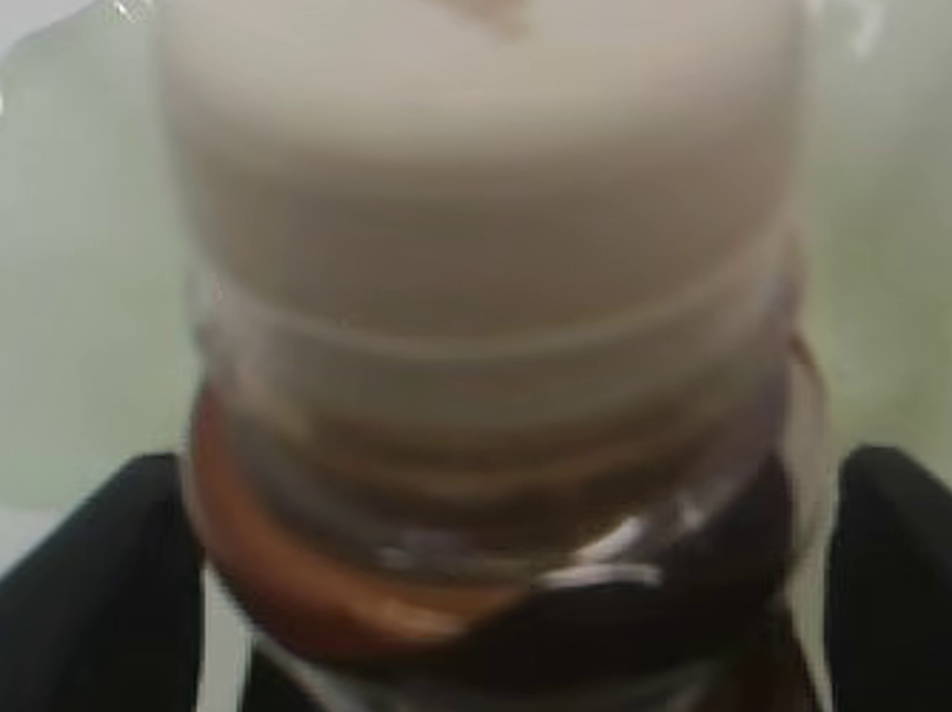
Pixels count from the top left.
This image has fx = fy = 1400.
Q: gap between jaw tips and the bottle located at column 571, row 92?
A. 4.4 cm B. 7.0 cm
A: B
